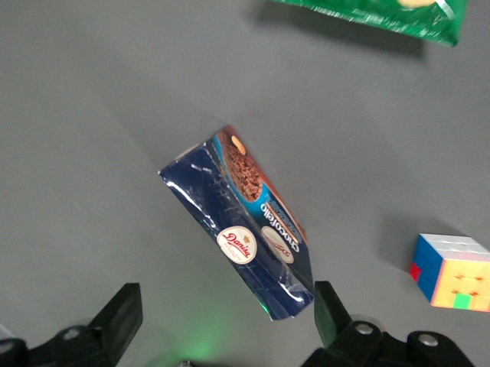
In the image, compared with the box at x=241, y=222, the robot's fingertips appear lower.
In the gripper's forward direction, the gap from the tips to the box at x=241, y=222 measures 3.1 cm.
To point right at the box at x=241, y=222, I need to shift 0.9 cm right and 2.5 cm up.
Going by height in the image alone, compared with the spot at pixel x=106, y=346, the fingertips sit higher.
